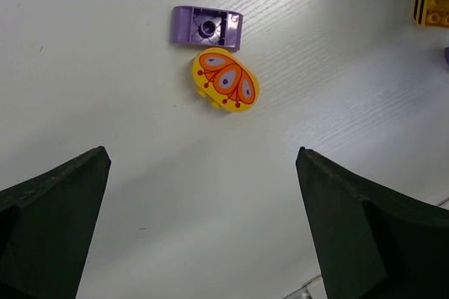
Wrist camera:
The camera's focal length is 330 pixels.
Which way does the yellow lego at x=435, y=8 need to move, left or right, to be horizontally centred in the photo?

Left.

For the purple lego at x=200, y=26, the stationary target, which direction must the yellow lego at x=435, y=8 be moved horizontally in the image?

Left.

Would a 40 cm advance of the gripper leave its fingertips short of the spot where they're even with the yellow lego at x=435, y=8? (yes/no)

No.

